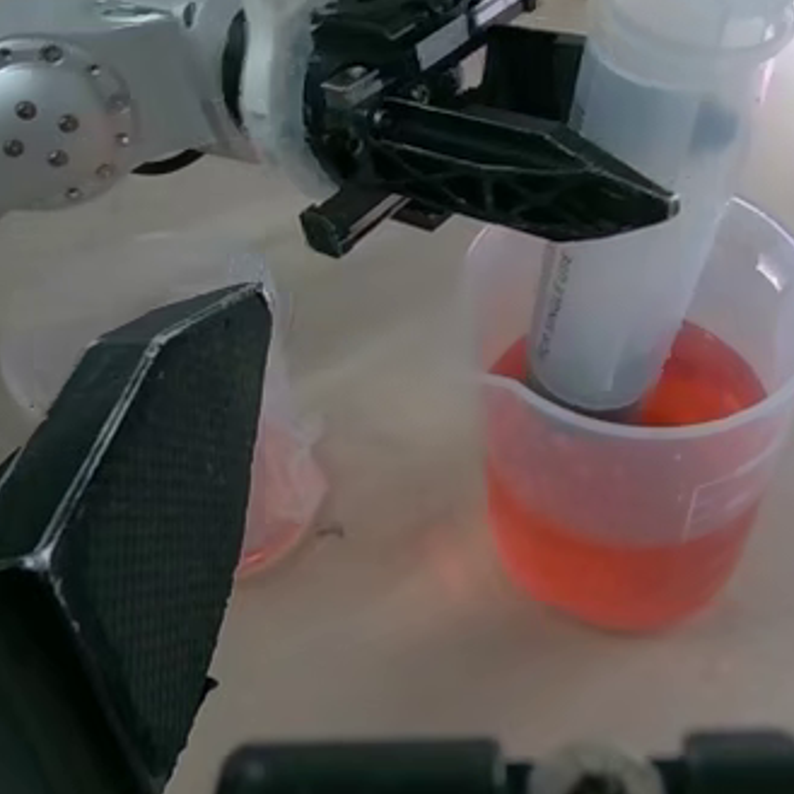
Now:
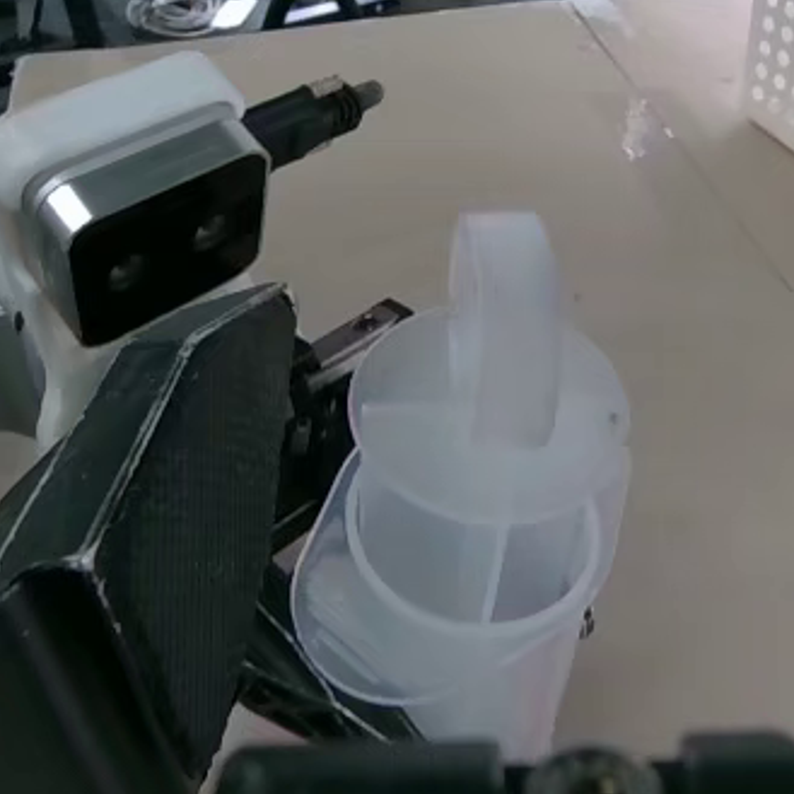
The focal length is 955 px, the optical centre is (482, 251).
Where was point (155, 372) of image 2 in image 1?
on the gripper
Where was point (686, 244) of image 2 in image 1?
hidden
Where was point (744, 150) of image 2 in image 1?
out of view
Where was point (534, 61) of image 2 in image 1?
out of view
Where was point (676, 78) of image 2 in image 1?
out of view
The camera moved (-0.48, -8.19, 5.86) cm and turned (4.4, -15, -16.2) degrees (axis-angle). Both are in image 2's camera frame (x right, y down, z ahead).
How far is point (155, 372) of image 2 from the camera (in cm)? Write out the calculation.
Same point in image 1: it moves with the camera, so can't triangulate
Depth ≈ 7.5 cm
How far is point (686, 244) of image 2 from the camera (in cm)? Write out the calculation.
Same point in image 1: hidden, so can't triangulate
Depth ≈ 47.8 cm
